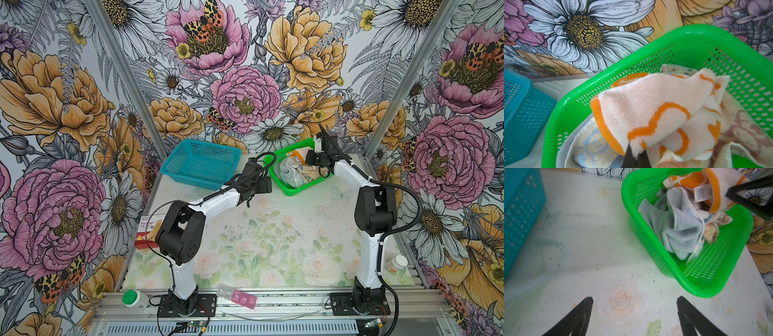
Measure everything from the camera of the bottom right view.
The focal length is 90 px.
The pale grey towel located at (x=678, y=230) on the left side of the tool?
no
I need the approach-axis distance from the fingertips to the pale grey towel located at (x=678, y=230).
The pale grey towel located at (x=678, y=230) is 11.4 cm ahead.
